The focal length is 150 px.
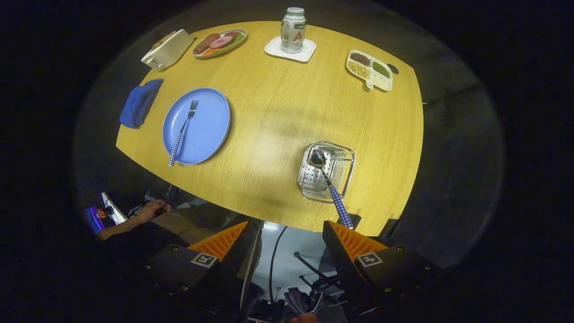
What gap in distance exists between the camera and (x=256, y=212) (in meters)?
0.314

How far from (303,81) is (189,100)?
287mm

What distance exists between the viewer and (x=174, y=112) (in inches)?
10.18

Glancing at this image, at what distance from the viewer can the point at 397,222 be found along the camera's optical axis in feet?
1.067

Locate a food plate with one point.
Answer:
(219, 42)

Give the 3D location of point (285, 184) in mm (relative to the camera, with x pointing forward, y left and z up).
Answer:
(314, 11, -42)

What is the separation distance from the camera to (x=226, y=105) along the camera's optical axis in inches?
10.71

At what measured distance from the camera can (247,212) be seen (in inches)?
12.32

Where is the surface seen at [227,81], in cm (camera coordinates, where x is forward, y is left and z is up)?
(28.5, 15.9, 24.7)

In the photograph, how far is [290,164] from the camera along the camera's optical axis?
0.310 meters

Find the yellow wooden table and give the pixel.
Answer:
(287, 112)

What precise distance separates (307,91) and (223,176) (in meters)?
0.293

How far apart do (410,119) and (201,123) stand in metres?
0.574

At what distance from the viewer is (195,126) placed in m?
0.285

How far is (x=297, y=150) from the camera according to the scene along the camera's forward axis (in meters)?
0.308

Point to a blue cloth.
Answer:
(139,103)

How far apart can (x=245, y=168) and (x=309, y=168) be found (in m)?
0.137

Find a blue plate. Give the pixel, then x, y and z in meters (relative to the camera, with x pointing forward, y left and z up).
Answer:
[204, 131], at (0.288, 0.198, 0.095)

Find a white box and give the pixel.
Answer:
[168,49]

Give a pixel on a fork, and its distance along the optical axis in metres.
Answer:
(182, 132), 0.275 metres
